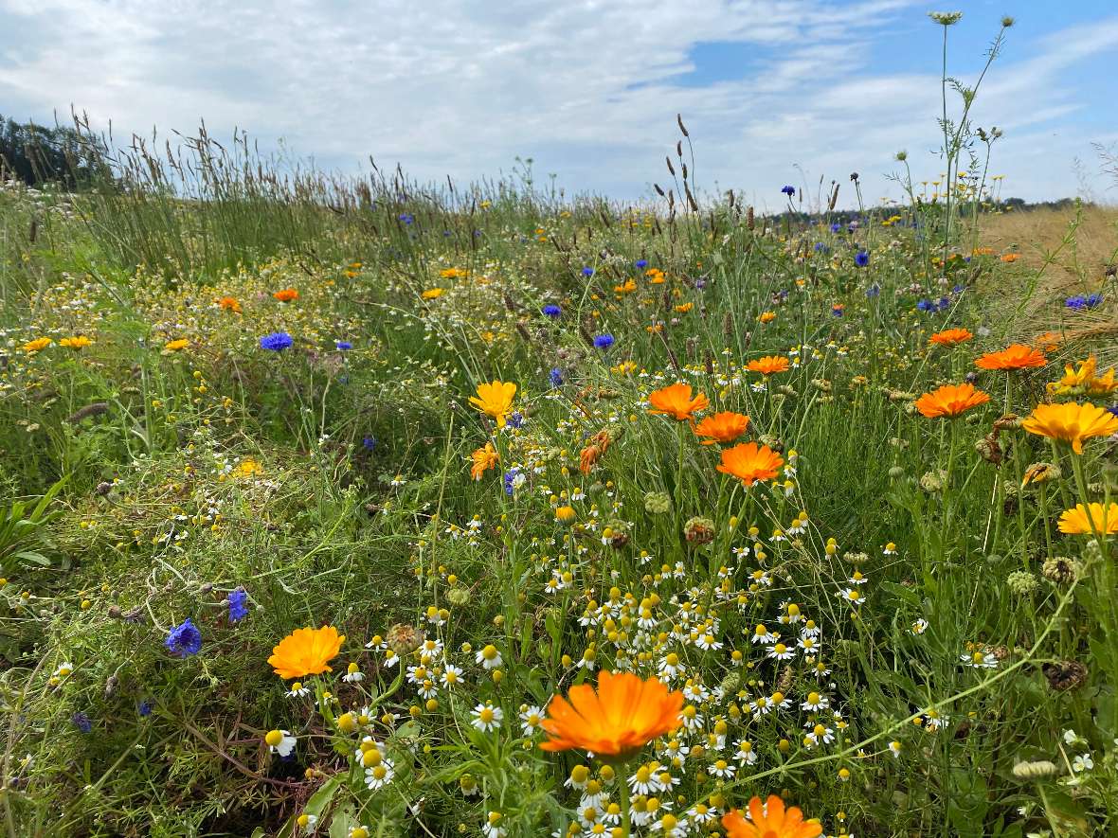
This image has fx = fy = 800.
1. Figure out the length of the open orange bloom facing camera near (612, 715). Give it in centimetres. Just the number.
5.8
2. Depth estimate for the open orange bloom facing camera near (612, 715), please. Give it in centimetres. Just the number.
33.3
